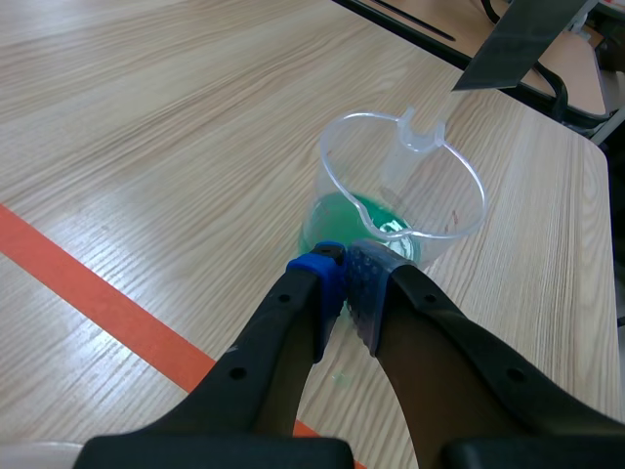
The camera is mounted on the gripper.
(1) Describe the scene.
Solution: A black gripper with blue on its fingertips reaches over a light wood-grain table toward a clear plastic container with green in its base. A coloured stripe runs across the table on the left. Part of a chair-like object and a grey flat piece show at the upper right.
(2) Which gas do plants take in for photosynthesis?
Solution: Plants take in carbon dioxide for photosynthesis.
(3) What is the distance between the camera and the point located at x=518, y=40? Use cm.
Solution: ~13.6 centimetres
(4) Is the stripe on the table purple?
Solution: No, the stripe on the table is orange-red.
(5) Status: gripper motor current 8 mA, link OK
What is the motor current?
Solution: The gripper motor current is 8 mA.
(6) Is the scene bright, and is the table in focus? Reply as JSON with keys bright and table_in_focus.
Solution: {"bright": true, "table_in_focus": true}
